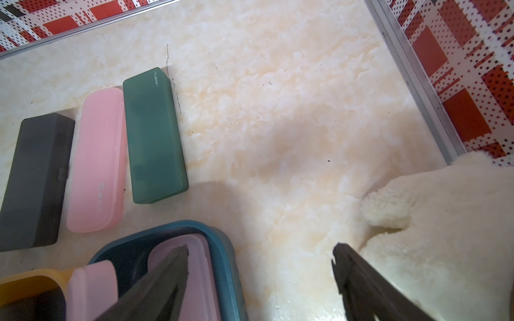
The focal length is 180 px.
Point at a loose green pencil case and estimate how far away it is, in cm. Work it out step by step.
Position in the image: (154, 136)
Edges: (141, 73), (162, 199)
Span in the image = √((162 − 141)² + (199 − 73)²) = 128 px
True span ≈ 20.6 cm
Depth = focal length × true span ÷ span in the image = 180 × 20.6 ÷ 128 = 29.0 cm
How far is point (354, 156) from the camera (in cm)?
25.3
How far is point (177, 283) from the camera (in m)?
0.09
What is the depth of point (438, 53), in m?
0.27
